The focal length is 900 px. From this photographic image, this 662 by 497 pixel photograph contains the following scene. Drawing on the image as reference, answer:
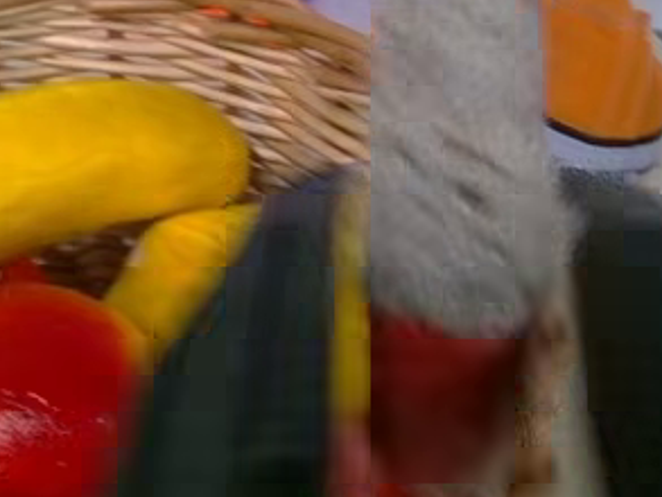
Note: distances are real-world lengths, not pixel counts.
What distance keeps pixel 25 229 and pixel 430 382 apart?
154 millimetres

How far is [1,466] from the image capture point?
16.2 cm

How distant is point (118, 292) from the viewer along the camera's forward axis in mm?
212

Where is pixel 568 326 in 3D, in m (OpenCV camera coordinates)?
(0.020, 0.007, 0.077)

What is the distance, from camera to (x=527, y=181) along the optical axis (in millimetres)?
72

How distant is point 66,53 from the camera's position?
0.235 meters

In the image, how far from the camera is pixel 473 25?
67 millimetres

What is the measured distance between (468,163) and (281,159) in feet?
0.603

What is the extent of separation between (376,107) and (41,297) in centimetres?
13.6

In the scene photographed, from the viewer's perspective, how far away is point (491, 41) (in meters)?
0.068

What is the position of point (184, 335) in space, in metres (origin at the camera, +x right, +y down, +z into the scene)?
(-0.011, 0.007, 0.071)

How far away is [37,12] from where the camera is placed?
229 millimetres

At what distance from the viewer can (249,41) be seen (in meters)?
0.243

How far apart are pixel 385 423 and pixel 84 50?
0.182 m

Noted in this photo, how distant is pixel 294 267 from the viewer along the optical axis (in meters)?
0.074

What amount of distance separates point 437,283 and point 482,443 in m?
0.019

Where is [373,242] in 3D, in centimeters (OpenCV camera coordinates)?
(0.4, -0.1, 7.6)
